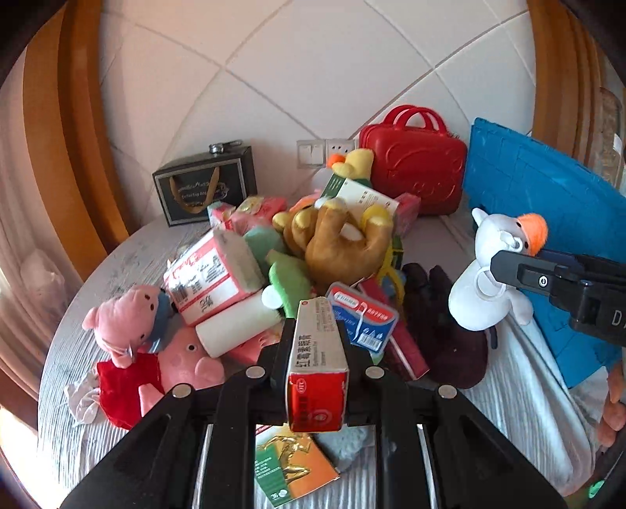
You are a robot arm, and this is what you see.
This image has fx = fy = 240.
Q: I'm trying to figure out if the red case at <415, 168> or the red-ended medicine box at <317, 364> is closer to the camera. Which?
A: Looks like the red-ended medicine box.
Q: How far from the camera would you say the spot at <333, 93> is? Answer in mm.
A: I'd estimate 522 millimeters.
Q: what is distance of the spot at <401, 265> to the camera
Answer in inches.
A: About 17.9 inches from the camera.
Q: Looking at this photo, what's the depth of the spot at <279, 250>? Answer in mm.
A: Somewhere near 358 millimeters.
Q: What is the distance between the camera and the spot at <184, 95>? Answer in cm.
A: Close to 48.3 centimeters.
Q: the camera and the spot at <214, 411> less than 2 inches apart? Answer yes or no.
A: no
